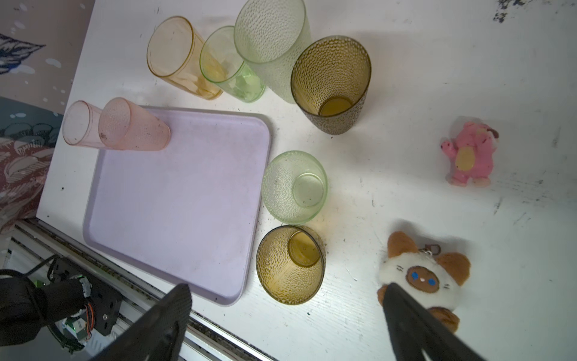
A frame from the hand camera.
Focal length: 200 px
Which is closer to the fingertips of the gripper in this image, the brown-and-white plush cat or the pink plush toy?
The brown-and-white plush cat.
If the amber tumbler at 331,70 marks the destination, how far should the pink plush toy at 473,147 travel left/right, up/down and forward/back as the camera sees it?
14.1 cm left, then 8.8 cm up, then 2.9 cm forward.
